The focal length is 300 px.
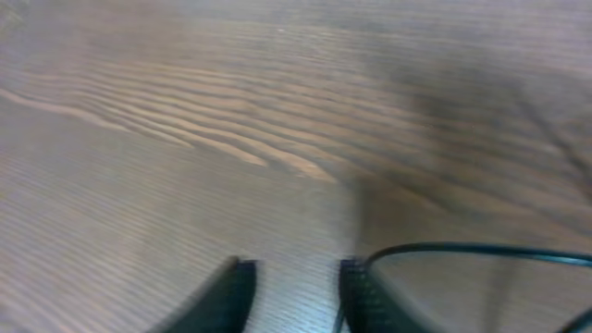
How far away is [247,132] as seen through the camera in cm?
26.3

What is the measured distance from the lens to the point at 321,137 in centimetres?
24.4

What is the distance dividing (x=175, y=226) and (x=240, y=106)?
0.12 meters

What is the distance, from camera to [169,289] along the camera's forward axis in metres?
0.23

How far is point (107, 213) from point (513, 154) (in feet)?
1.09

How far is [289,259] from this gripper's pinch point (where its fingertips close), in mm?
128

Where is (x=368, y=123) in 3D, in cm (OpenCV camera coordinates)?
(5.6, -3.5, 23.7)

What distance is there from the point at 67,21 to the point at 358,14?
38.0cm

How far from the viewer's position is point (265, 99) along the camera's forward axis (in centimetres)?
26.9

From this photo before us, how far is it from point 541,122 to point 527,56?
0.179 ft

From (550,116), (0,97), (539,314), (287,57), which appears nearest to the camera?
(539,314)

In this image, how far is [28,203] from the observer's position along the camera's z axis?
0.995 ft

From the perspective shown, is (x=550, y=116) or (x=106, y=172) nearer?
(x=550, y=116)

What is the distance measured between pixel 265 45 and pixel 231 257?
197 millimetres

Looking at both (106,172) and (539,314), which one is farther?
(106,172)

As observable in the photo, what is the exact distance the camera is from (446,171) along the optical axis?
0.692 feet

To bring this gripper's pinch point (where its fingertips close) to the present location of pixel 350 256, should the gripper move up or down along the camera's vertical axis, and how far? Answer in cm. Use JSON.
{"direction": "down", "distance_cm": 2.9}

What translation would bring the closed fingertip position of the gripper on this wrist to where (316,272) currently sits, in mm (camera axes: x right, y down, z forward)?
(14, 40, 116)

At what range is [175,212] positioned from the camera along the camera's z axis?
25.6cm

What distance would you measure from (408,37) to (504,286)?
199mm

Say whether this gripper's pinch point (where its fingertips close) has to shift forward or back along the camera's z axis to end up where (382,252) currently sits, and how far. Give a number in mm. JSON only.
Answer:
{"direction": "forward", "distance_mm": 109}

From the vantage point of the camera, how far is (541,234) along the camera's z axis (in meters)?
0.18

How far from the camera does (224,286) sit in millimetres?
74

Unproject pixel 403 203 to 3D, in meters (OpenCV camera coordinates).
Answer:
(0.074, 0.025, 0.211)

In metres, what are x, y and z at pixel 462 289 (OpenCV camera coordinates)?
(0.103, 0.076, 0.186)

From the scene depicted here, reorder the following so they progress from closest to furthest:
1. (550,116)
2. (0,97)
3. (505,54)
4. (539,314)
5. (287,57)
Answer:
(539,314)
(550,116)
(505,54)
(287,57)
(0,97)
